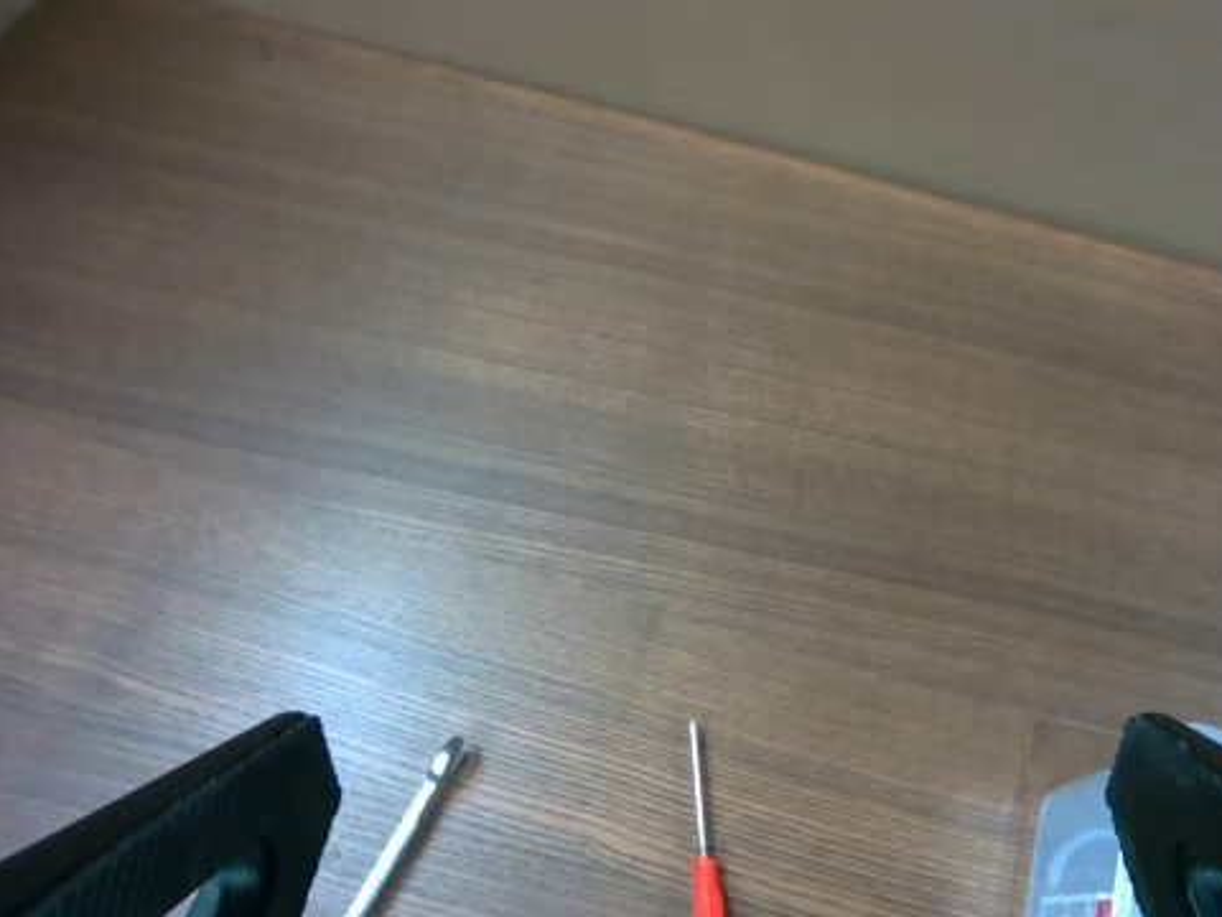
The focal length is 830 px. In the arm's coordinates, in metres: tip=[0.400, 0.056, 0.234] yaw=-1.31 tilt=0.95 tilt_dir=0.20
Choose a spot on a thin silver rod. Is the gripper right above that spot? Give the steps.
Thin silver rod: at (418, 821)
Spot straight below the gripper: (675, 853)
Gap right in the picture ~ -0.097 m
Gap up in the picture ~ 0.010 m
Picture right, in the arm's axes = (cos(yaw), sin(yaw)) = (cos(-1.31), sin(-1.31)) = (0.258, -0.966)
Picture up, in the arm's axes = (-sin(yaw), cos(yaw)) = (0.966, 0.258)
Move = gap right * picture right + gap up * picture up = -0.097 * (0.258, -0.966) + 0.010 * (0.966, 0.258) = (-0.015, 0.096) m
Goal = tip + move = (0.400, 0.056) + (-0.015, 0.096) = (0.385, 0.152) m
Distance to move = sqrt((-0.015)**2 + 0.096**2) = 0.097 m
Lined up (within 0.02 m)? 0.097 >= 0.02, so no
